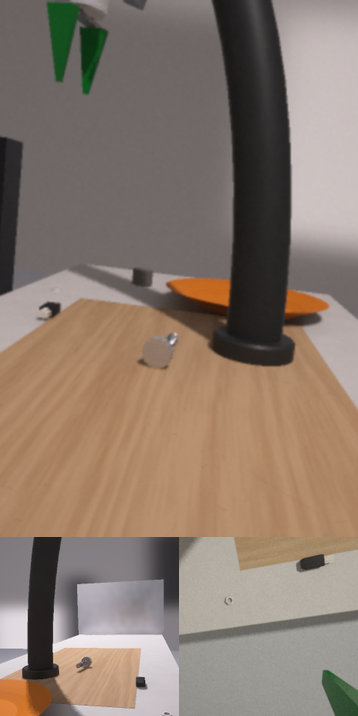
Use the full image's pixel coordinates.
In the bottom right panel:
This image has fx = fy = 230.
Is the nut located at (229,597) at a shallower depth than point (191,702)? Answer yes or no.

yes

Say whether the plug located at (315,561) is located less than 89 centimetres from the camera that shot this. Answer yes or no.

yes

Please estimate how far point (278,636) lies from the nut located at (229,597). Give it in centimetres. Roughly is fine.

82 centimetres

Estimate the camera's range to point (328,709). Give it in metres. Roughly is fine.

1.35 metres

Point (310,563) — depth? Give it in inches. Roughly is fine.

15 inches

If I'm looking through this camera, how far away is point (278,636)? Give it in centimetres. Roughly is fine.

119 centimetres

